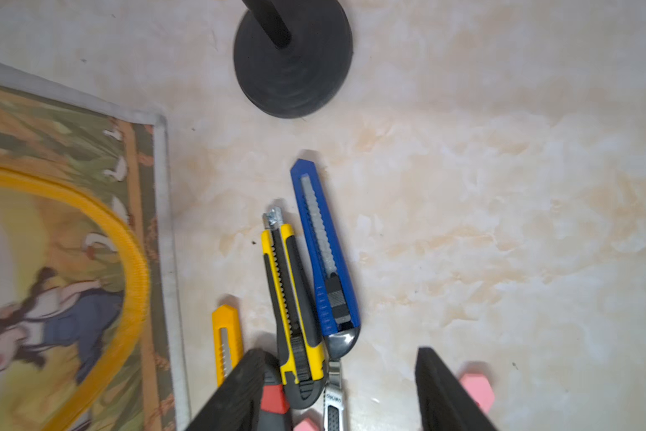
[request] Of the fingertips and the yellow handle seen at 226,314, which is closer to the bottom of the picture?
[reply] the fingertips
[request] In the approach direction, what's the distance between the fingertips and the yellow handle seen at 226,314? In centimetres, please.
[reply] 12.9
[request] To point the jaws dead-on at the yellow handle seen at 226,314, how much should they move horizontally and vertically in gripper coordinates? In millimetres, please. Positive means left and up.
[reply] (105, -110)
